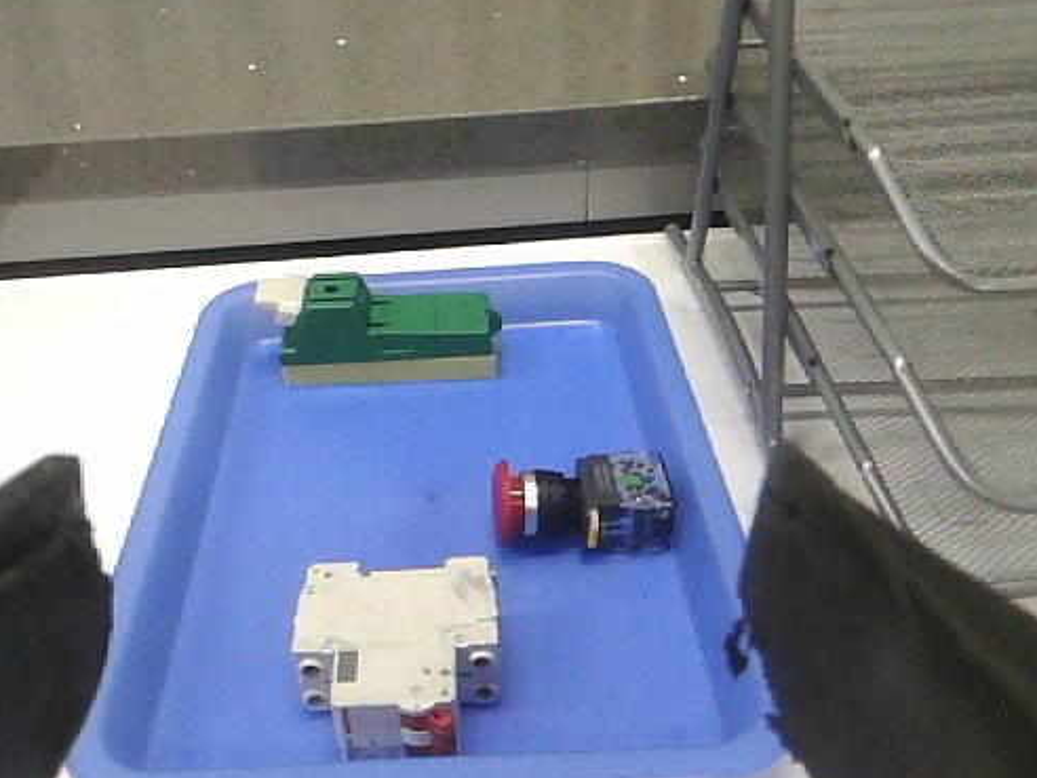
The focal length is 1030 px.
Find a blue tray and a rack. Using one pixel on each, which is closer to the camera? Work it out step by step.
Blue tray: at (272, 477), depth ≈ 51.2 cm
Rack: at (932, 186), depth ≈ 40.2 cm
Compare the depths: 40.2 < 51.2
Answer: rack
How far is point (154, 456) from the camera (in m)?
0.485
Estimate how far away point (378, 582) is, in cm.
40.2
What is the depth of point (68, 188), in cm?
66.6
